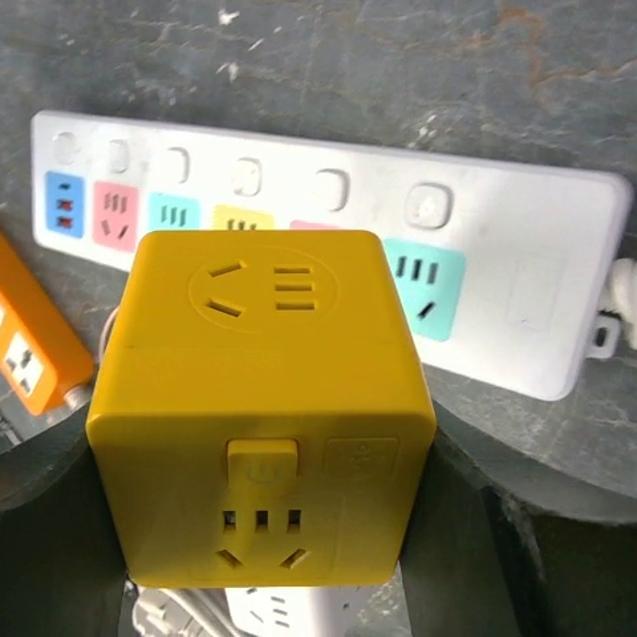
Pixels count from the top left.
[request] Viewed from the camera, which direction does the yellow cube adapter move if it trades places with the orange power strip at (x=32, y=344): left or right?
[reply] left
[request] Which fits the blank to make this true, closer to or farther from: 'the yellow cube adapter is ___ the camera than the orange power strip at (x=32, y=344)'?
[reply] closer to
[request] Which edge of the image, left or right, should be trimmed inward to remove the orange power strip at (x=32, y=344) while keeping the yellow cube adapter?
[reply] left
[request] If a gradient fades the image to black at its top edge, which of the orange power strip at (x=32, y=344) or the white power strip at (x=498, y=231) would be dimmed more?
[reply] the white power strip
[request] Would shoving the white power strip at (x=498, y=231) rightward bring it closer to the middle of the picture?
[reply] no
[request] To move the white power strip at (x=498, y=231) away from the middle of the image, do I slide it right or left?
[reply] right
